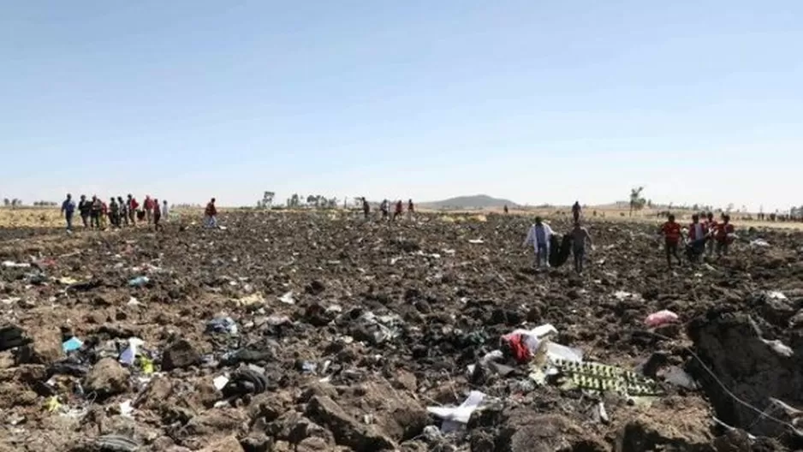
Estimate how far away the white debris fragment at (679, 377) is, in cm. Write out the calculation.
Edge pixels: (656, 373), (697, 384)
Physical size ≈ 41.2 cm
Size in pixels = √((697 − 656)² + (384 − 373)²) = 42 px
Focal length ≈ 690 px
Distance from the camera = focal length × physical size / size in pixels = 690 × 41.2 / 42 = 676.9 cm
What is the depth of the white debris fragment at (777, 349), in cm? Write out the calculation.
Edge pixels: (763, 338), (790, 356)
Physical size ≈ 29.3 cm
Size in pixels = √((790 − 763)² + (356 − 338)²) = 32 px
Distance from the camera = focal length × physical size / size in pixels = 690 × 29.3 / 32 = 631.8 cm
